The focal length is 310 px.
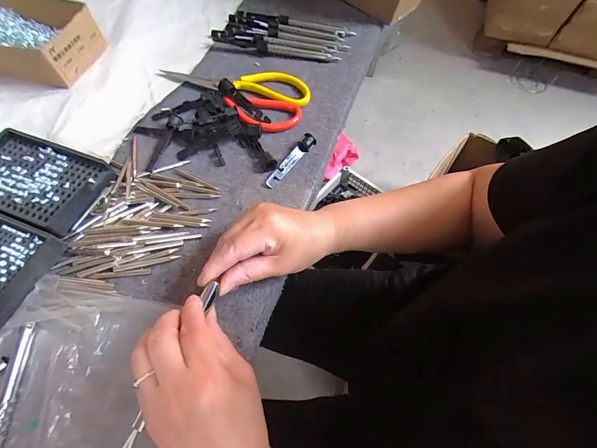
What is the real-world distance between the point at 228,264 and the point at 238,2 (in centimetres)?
52.1

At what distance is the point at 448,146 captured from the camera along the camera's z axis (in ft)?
4.33

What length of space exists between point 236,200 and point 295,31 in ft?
1.06

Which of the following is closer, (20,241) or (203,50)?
(20,241)

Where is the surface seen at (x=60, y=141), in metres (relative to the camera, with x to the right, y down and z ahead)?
(-0.287, -0.099, 0.368)

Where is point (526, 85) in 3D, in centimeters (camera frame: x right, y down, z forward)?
(106.8, -64.6, 143.2)

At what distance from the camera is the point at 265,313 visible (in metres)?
0.29

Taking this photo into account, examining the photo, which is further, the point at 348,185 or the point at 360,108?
the point at 360,108

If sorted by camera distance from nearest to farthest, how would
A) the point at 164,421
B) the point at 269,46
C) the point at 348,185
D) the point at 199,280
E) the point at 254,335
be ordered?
the point at 164,421
the point at 199,280
the point at 254,335
the point at 269,46
the point at 348,185

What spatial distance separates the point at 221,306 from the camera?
0.28 meters

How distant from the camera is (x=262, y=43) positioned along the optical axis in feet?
1.54

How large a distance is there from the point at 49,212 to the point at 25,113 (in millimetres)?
182

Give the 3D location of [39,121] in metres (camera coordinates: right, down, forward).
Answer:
(-0.324, -0.129, 0.383)

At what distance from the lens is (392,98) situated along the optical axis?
137.6cm

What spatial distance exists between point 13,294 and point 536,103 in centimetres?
190.4

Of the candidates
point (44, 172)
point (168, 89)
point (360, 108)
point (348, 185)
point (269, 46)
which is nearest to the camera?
point (44, 172)

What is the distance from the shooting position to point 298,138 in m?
0.39

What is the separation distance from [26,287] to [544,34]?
1.85 meters

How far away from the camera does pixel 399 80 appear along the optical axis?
1480 mm

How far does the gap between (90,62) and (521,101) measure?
5.659 ft

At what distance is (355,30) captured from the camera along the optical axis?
50.9 centimetres

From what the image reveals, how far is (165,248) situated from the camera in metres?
0.31
